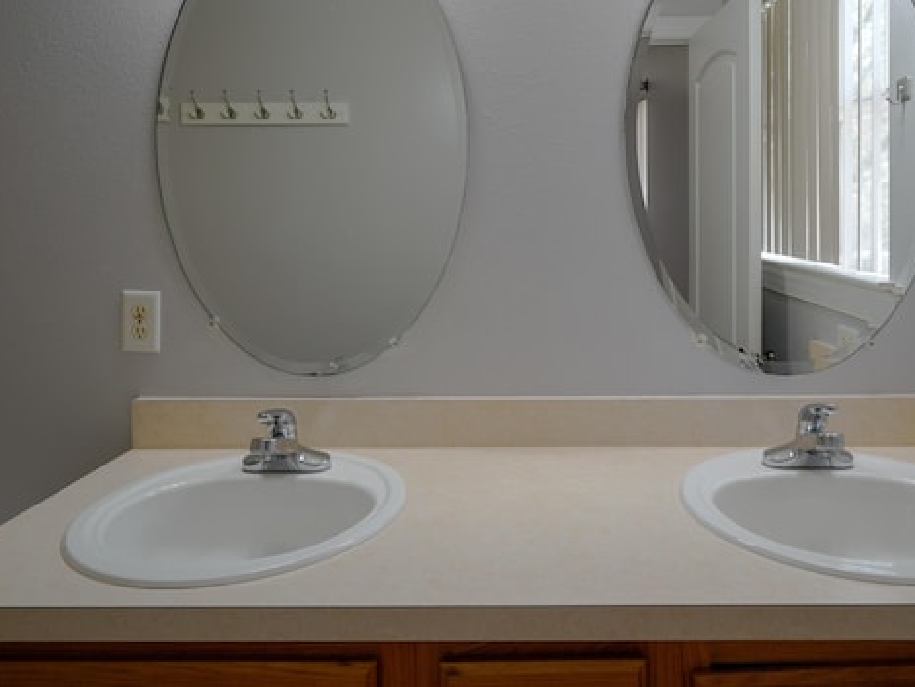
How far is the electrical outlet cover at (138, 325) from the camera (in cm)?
147.6
